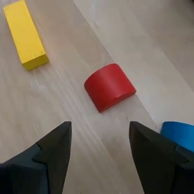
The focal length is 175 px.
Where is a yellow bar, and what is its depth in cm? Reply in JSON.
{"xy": [25, 33], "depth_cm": 17.1}
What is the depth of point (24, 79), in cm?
17.2
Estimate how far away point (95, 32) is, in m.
0.182
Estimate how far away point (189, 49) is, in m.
0.168
